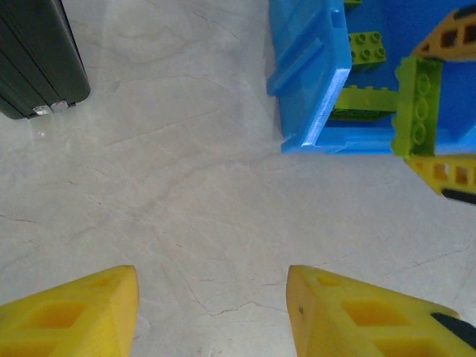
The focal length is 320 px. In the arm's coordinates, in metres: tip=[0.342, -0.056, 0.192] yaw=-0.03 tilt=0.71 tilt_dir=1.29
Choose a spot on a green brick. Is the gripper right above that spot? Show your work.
Green brick: at (415, 121)
Where the gripper would land: (166, 253)
Gap right in the image ≈ 0.154 m
Gap up in the image ≈ 0.085 m
Image right, in the arm's axes = (cos(yaw), sin(yaw)) = (cos(-0.03), sin(-0.03)) = (1.000, -0.030)
Image up, in the arm's axes = (-sin(yaw), cos(yaw)) = (0.030, 1.000)
Move = gap right × image right + gap up × image up = 0.154 × (1.000, -0.030) + 0.085 × (0.030, 1.000) = (0.157, 0.080) m
Goal = tip + move = (0.342, -0.056) + (0.157, 0.080) = (0.499, 0.024) m
Distance to move = √(0.157² + 0.080²) = 0.176 m
Lined up (within 0.02 m)? 0.176 ≥ 0.02, so no
